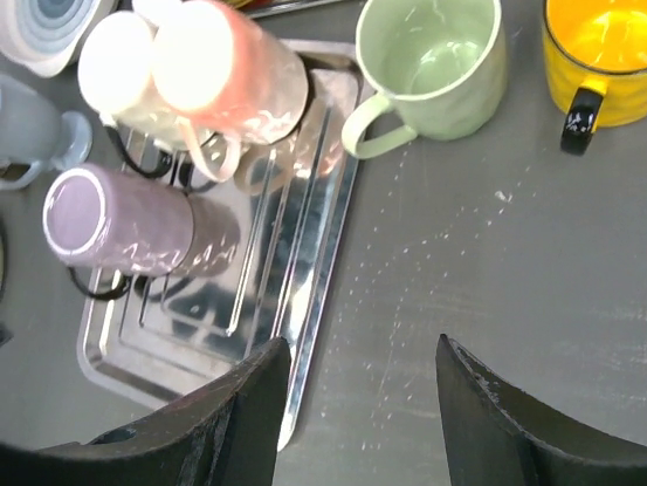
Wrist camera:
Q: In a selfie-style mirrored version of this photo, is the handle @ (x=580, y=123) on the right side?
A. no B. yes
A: A
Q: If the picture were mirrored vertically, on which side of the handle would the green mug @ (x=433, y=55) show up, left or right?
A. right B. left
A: B
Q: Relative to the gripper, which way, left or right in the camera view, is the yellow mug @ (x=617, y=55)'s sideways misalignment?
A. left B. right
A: B
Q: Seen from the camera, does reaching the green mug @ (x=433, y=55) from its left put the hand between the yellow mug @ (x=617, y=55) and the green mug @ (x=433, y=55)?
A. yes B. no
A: B
